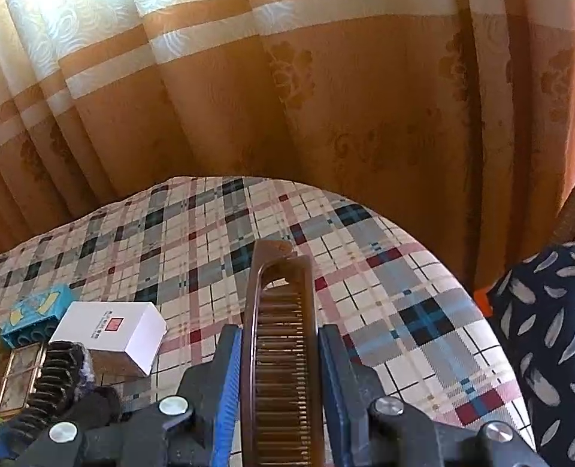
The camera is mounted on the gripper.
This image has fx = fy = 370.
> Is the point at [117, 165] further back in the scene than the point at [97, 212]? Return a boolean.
true
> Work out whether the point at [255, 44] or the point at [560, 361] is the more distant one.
the point at [255, 44]
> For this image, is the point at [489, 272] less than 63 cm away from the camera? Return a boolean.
true
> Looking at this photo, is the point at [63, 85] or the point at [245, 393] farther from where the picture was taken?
the point at [63, 85]
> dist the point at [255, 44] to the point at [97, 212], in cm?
28.4 cm
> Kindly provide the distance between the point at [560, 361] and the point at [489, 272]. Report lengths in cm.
24.2 cm
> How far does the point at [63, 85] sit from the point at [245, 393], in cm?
54.7 cm
